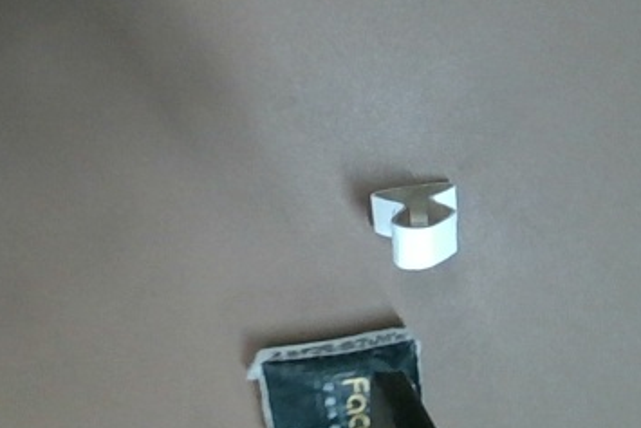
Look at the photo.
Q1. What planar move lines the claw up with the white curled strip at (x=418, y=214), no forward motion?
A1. Right by 9.5 cm, up by 1.0 cm

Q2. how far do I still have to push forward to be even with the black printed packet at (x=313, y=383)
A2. About 14.9 cm

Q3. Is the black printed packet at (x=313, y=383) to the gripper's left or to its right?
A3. Right

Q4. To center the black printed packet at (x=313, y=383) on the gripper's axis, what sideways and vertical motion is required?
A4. Right by 5.4 cm, down by 7.3 cm

